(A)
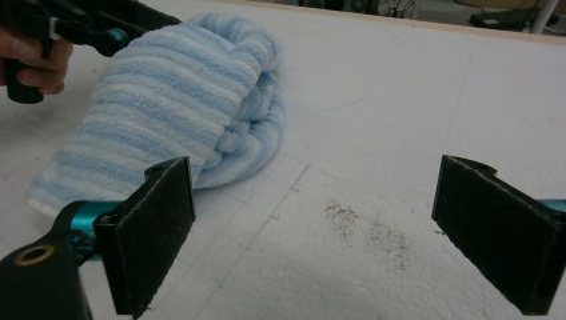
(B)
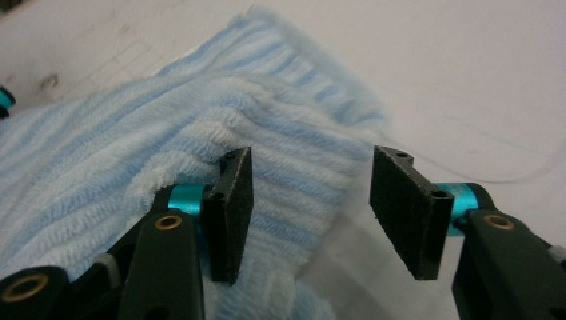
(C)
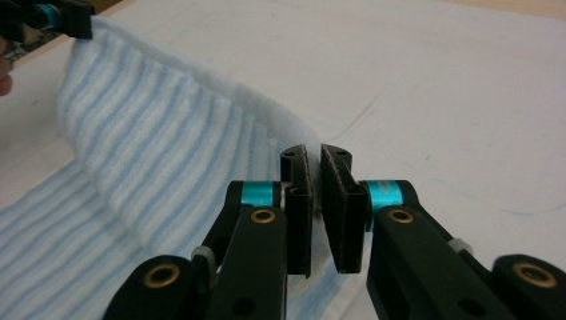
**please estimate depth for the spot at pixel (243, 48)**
32.1cm

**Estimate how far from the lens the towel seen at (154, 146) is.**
22.7cm

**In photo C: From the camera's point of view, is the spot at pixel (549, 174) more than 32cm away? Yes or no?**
No

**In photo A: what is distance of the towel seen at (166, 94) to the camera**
15.3cm

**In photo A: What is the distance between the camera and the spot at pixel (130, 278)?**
6.4cm

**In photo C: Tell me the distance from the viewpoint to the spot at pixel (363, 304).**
15.0cm

